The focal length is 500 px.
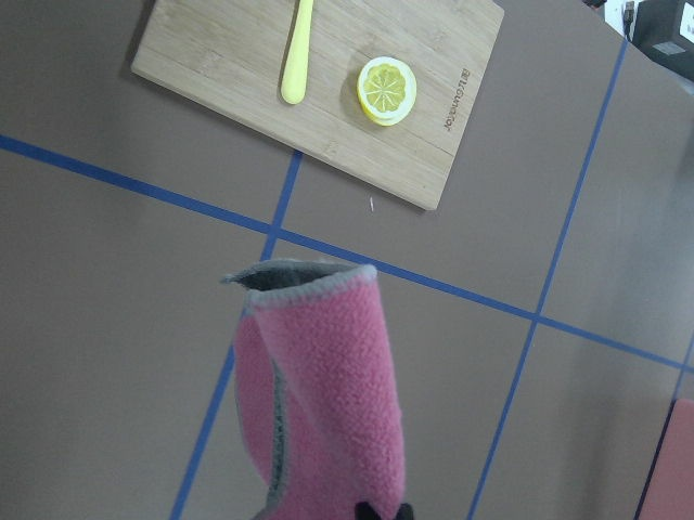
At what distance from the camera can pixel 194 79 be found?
0.424 meters

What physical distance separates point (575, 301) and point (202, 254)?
0.520m

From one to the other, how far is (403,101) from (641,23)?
601 mm

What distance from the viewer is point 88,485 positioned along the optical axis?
44.2cm

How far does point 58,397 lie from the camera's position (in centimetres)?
42.1

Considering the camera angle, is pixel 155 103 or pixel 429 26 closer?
pixel 155 103

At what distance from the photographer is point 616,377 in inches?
30.60

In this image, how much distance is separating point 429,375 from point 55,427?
389mm

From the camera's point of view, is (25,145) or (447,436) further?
(447,436)

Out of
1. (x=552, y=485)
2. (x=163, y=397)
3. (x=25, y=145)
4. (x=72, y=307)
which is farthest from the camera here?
(x=552, y=485)

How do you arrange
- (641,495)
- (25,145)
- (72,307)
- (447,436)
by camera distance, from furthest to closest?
(641,495) → (447,436) → (72,307) → (25,145)

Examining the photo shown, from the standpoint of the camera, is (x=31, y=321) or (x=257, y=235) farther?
(x=257, y=235)

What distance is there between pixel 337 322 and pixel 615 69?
0.704m

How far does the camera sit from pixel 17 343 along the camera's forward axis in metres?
0.403

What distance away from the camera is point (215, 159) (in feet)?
1.491

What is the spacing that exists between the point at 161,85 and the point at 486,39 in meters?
0.353

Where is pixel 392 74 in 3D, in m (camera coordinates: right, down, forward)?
(0.043, -0.183, 0.488)

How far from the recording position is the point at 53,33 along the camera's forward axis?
385mm

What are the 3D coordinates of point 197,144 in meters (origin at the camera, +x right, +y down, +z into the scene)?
(-0.132, -0.105, 0.446)

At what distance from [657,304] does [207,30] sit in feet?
2.516

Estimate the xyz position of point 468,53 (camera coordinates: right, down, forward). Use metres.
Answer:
(0.132, -0.229, 0.550)

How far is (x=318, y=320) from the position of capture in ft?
0.504

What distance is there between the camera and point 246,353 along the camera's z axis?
0.198m
